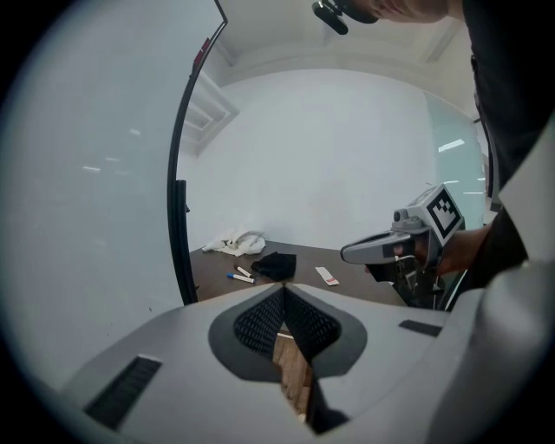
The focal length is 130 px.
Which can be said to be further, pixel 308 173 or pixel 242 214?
pixel 242 214

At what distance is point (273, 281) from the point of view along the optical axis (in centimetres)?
56.9

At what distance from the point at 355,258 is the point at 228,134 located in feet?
5.051

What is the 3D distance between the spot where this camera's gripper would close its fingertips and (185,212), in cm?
25.3

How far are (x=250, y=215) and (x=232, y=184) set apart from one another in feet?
1.182

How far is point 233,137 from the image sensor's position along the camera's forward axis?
117.1cm

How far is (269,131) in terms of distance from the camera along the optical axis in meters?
1.072

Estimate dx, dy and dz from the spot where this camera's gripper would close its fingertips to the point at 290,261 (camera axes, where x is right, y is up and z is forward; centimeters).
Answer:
(5.2, -18.4, 62.1)

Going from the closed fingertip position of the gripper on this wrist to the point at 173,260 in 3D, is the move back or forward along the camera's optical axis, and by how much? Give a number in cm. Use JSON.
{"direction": "forward", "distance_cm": 11.1}

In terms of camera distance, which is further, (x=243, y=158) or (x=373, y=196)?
(x=243, y=158)

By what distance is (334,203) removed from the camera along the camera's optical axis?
1003 mm

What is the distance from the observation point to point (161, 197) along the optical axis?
19.2cm

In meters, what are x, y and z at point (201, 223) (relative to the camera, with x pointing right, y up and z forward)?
(-0.892, -0.034, 1.368)

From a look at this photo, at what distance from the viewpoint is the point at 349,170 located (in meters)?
0.946

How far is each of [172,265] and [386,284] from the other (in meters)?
0.851

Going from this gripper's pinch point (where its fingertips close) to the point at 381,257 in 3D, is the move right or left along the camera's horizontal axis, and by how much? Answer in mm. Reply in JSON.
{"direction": "right", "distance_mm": 125}

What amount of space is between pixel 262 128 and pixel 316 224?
1014mm

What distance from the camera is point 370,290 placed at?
48.7 centimetres

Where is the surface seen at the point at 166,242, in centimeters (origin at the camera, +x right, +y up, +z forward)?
(-22.1, -4.3, 20.7)

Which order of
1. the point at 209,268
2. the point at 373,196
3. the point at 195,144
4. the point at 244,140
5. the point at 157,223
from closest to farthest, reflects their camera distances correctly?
the point at 157,223
the point at 209,268
the point at 373,196
the point at 244,140
the point at 195,144

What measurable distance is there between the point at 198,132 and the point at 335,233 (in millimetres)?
1851

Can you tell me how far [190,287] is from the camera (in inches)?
10.03

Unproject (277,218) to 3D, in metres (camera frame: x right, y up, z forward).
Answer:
(-0.014, 0.019, 1.131)

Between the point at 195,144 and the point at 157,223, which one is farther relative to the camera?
the point at 195,144

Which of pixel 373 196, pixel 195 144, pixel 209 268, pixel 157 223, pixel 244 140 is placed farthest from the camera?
pixel 195 144

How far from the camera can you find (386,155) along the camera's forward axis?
0.849 metres

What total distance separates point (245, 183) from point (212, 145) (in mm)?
663
